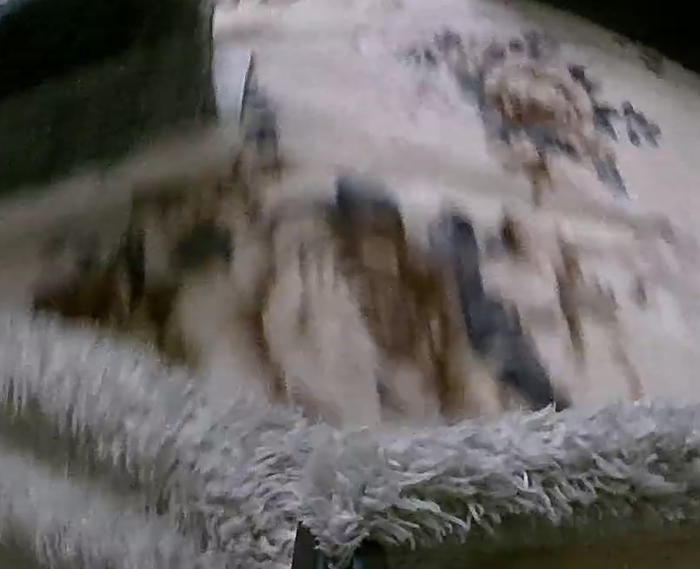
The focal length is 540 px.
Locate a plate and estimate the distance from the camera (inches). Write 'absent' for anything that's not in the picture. absent
From where this photo was taken, how far away is pixel column 53, row 80, in inches? Number only. 13
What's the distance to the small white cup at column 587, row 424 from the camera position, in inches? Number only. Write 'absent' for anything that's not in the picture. absent
